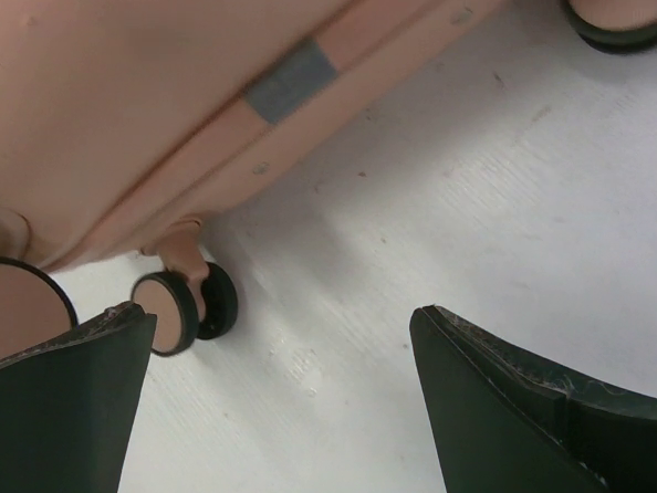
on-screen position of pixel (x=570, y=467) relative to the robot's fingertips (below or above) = Below.
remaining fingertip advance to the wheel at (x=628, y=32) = 5.2 inches.
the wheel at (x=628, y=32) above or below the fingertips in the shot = Above.
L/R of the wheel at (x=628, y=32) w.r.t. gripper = Right.
